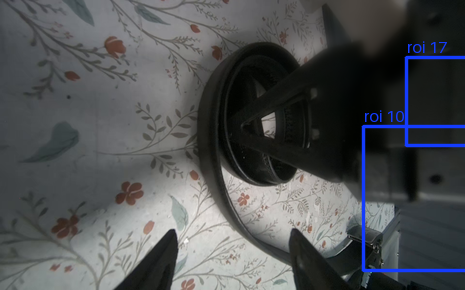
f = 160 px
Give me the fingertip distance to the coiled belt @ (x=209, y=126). 2.8 inches
